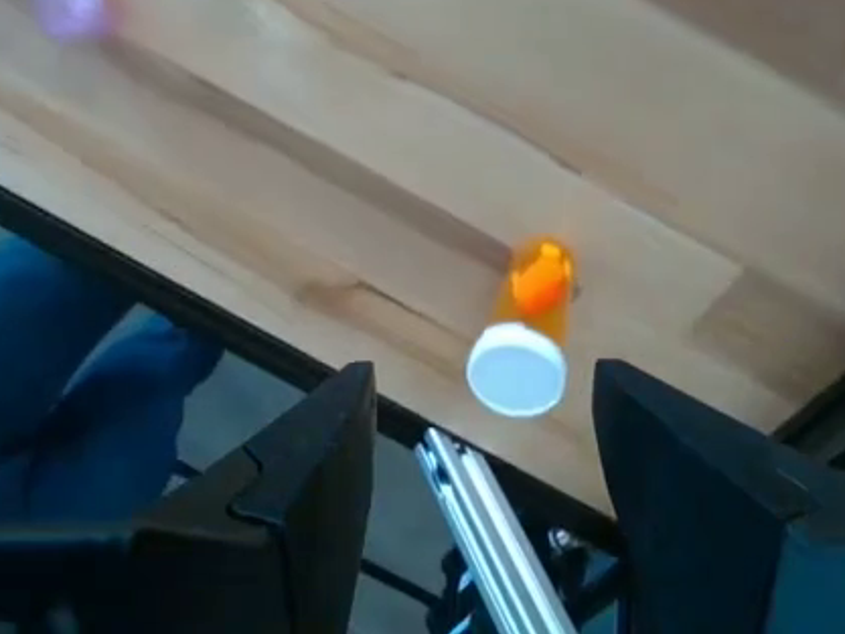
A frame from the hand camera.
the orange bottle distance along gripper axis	2.7 inches
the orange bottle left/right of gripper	Right
